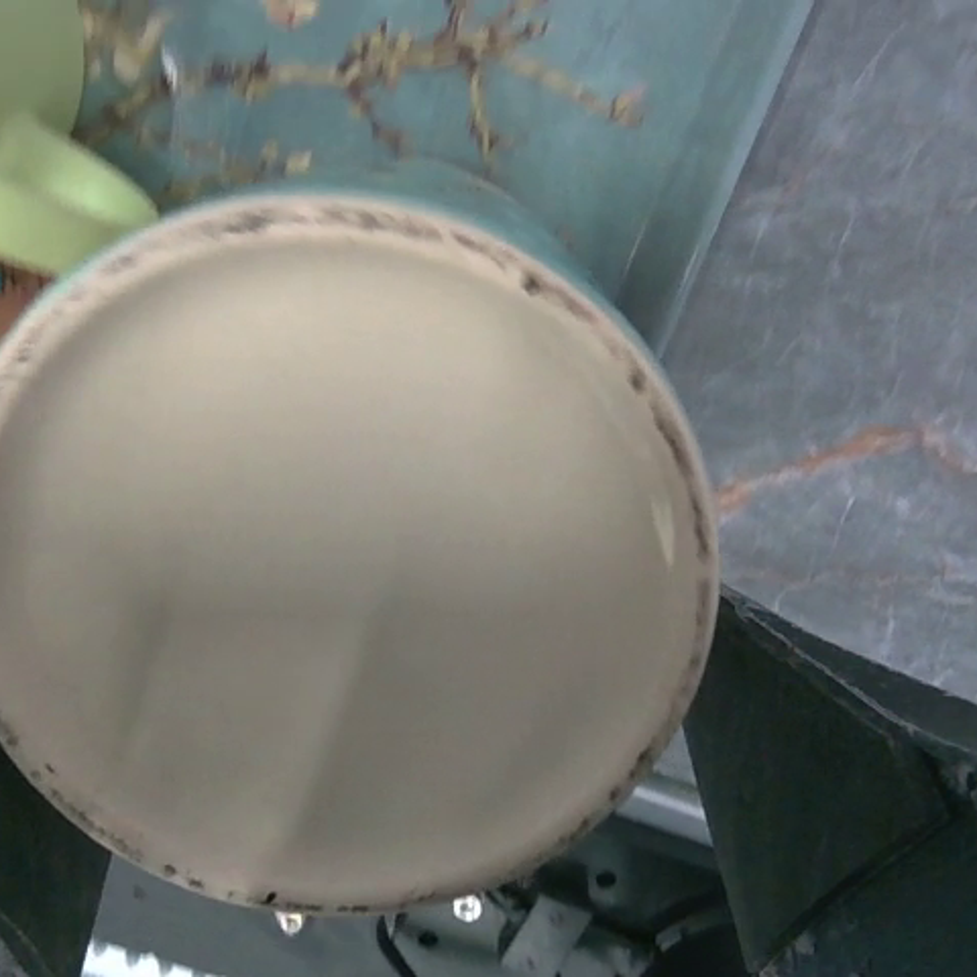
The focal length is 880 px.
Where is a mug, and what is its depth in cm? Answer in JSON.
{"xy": [332, 564], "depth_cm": 8.4}
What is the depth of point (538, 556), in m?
0.083
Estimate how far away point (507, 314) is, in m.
0.076
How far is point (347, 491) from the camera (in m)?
0.082
